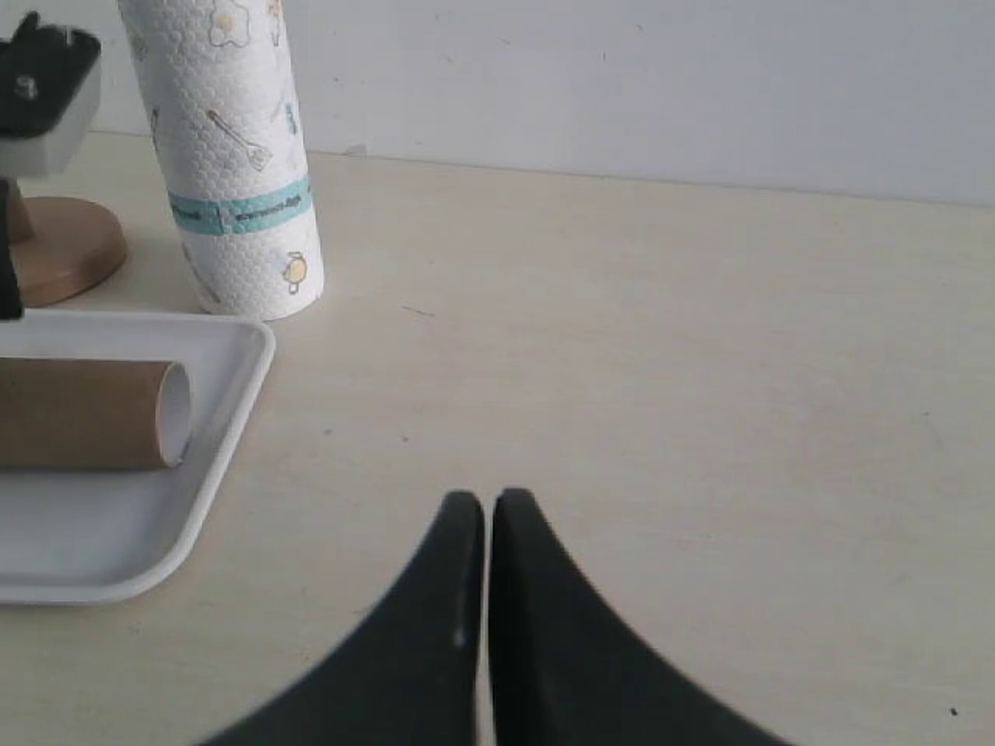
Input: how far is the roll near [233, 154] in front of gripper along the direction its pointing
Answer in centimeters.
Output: I'd say 31.6 cm.
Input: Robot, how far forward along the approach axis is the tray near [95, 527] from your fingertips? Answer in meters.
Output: Roughly 0.186 m ahead of the tips.
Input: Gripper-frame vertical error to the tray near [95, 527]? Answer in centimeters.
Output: The gripper should go 12.1 cm down.
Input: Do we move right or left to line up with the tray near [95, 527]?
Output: Looks like left.
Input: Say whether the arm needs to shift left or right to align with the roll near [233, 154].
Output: Left.
